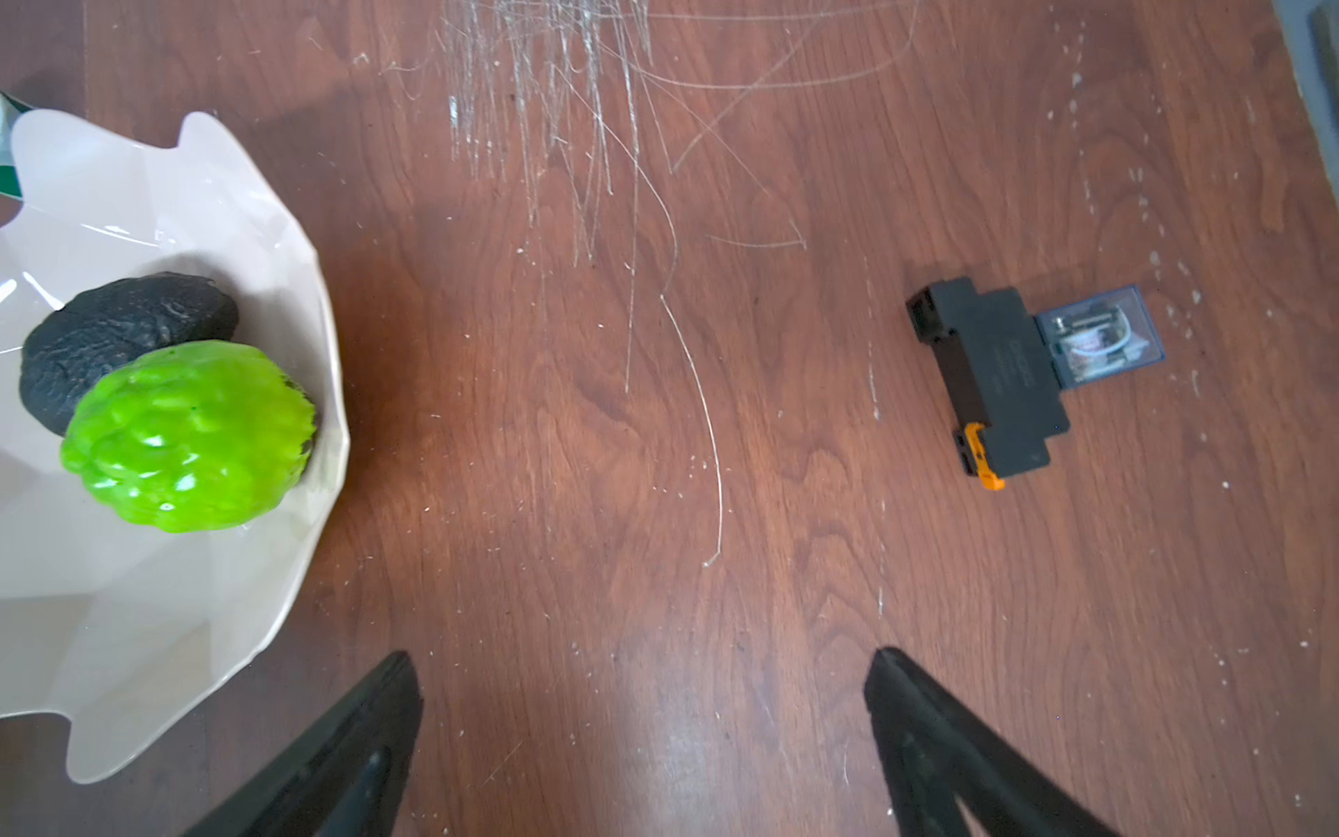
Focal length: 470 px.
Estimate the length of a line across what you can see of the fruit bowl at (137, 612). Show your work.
Physical size ~ 22.8 cm
Opposite edges: (175, 147), (175, 721)
Apparent size = 721 - 147 = 574 px
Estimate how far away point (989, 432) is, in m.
0.170
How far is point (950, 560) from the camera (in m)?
0.188
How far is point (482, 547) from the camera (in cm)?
22.5
